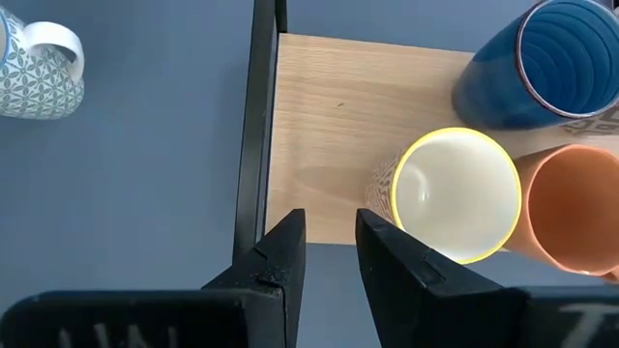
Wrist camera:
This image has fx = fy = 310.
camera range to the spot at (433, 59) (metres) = 0.311
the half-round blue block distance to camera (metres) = No half-round blue block in view
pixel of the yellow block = Not in frame
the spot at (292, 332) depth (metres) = 0.075
